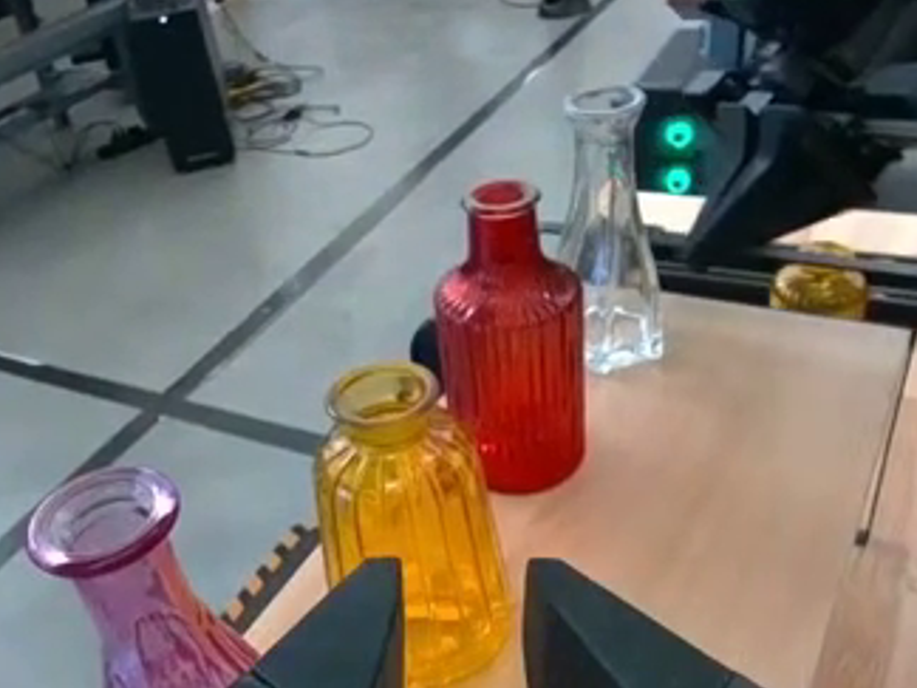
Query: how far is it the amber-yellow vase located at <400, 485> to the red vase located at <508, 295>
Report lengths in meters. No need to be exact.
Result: ~0.10 meters
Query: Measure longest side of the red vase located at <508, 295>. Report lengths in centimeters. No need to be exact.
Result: Roughly 13 centimeters.
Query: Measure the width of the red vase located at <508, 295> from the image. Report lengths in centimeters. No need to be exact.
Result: Something like 6 centimeters.
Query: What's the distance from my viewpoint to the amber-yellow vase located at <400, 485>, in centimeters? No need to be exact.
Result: Depth: 28 centimeters.
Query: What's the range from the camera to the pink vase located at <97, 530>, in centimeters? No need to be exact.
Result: I'd estimate 20 centimeters.
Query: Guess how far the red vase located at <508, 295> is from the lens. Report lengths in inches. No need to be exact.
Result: 14 inches from the camera.
